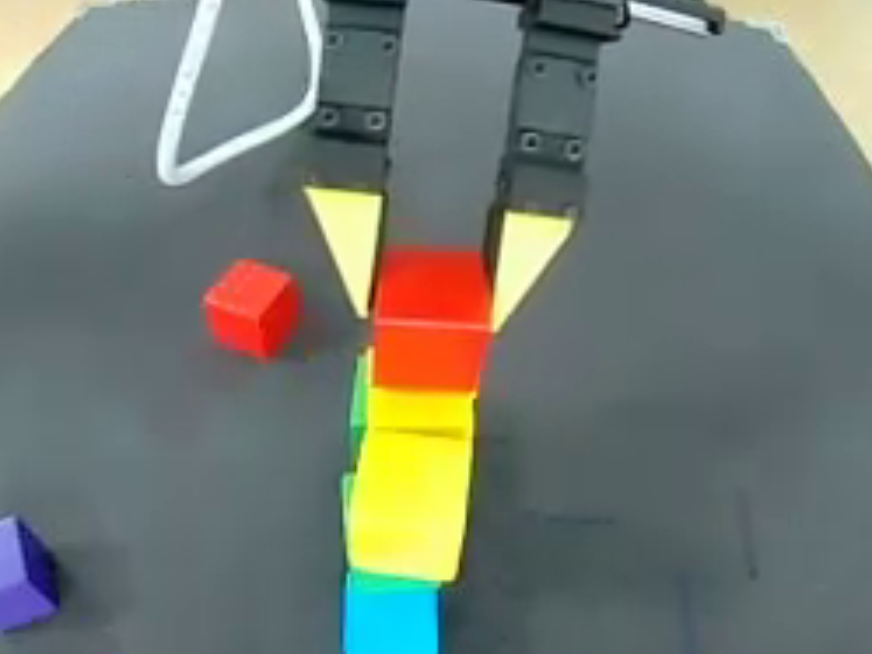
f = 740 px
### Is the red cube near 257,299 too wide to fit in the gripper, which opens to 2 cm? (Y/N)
Y.

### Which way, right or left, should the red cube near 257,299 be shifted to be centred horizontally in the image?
right

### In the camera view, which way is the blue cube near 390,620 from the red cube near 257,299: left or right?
right

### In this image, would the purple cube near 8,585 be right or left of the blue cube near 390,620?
left

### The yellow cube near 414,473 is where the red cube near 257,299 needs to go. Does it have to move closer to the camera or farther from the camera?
closer

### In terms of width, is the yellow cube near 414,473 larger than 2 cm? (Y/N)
Y.

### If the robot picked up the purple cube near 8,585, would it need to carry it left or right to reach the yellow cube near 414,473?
right

